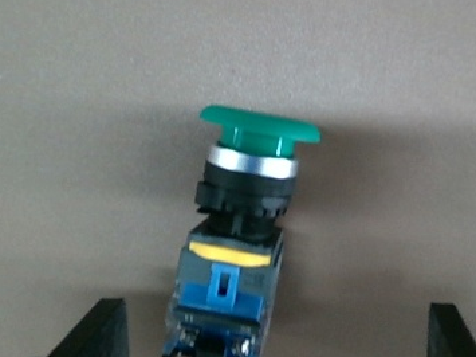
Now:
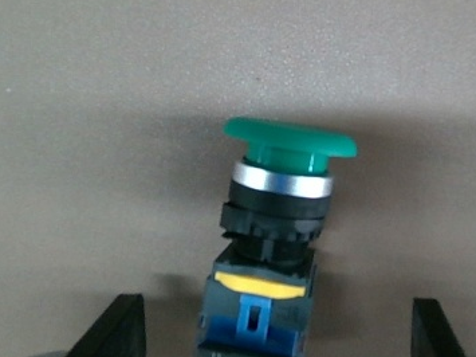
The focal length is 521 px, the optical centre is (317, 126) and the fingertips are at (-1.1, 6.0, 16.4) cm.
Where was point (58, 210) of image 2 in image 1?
[45, 189]
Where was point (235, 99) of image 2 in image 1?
[211, 90]
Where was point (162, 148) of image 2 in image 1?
[144, 133]
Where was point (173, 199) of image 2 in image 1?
[153, 182]
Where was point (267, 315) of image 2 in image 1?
[235, 282]
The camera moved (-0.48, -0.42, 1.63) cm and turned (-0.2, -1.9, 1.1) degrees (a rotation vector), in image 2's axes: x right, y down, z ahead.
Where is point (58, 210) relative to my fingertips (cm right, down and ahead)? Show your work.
Same point in image 1: (45, 189)
Lens distortion: small
Without the rotation = (45, 189) rotated by (0.2, 1.9, -1.1) degrees = (68, 191)
Shift in y = 191 − 210 = -19 px
Pixels from centre = 191 − 126 = 65 px
Depth = (focal length × move down − pixels from centre × move ahead) / shift = (521 × (-0.42) − 65 × 1.63) / (-19) = (-218.82 − 105.95) / (-19) = -324.77 / (-19) = 17.1 cm
Right of the camera = (x − centre x) × depth / focal length = (58 − 317) × 17.1 / 521 = -8.5 cm
Down from the camera = (y − centre y) × depth / focal length = (210 − 126) × 17.1 / 521 = 2.8 cm
From the fingertips = (right, down, depth) − fingertips = (-8.5, 2.8, 17.1) − (-1.1, 6.0, 16.4) = (-7.4, -3.2, 0.7) cm
If I closed now, would that point be between the fingertips? no
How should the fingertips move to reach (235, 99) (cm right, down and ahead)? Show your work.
Same point in image 1: (211, 90)
Lens distortion: small
Without the rotation = (211, 90) rotated by (0.2, 1.9, -1.1) degrees = (228, 90)
Shift in y = 90 − 99 = -9 px, too small to triangulate
Estimated depth ≈ 17.1 cm
Right of the camera = (x − centre x) × depth / focal length = (235 − 317) × 17.1 / 521 = -2.7 cm
Down from the camera = (y − centre y) × depth / focal length = (99 − 126) × 17.1 / 521 = -0.9 cm
From the fingertips = (right, down, depth) − fingertips = (-2.7, -0.9, 17.1) − (-1.1, 6.0, 16.4) = (-1.6, -6.9, 0.7) cm
If I closed now, would that point be between the fingertips? no
